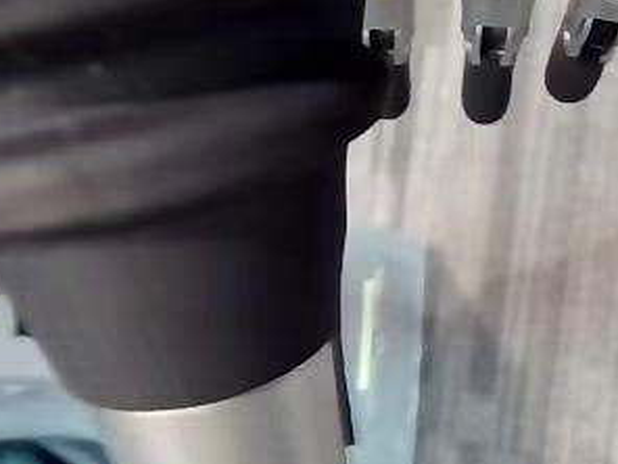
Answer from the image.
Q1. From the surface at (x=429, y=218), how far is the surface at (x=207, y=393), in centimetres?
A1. Around 59.1cm.

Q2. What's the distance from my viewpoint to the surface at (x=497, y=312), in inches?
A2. Around 23.4in.

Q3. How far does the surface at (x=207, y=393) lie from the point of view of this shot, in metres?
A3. Around 0.065m.

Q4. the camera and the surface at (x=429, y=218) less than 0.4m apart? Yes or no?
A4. No.

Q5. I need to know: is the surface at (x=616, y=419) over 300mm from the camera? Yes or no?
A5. Yes.

